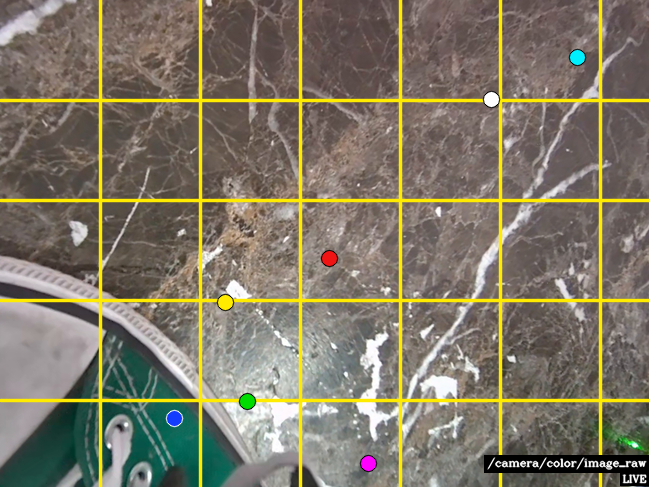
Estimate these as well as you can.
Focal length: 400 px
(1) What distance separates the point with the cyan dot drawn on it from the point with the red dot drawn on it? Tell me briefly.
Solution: approx 221 mm
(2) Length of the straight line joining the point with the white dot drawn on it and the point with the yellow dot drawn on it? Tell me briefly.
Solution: Looks like 191 mm.
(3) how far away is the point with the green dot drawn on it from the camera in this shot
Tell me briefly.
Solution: 170 mm, roughly.
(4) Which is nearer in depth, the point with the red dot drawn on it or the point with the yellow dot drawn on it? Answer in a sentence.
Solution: That would be the point with the yellow dot drawn on it.
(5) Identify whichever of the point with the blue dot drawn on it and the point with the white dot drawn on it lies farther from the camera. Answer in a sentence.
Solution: I'd go with the point with the white dot drawn on it.
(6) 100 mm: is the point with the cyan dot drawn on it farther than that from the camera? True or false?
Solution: True.
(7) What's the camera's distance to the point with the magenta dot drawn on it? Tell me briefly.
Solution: Looks like 207 mm.
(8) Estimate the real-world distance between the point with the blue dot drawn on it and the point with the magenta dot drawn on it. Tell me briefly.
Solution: Best guess: 120 mm.
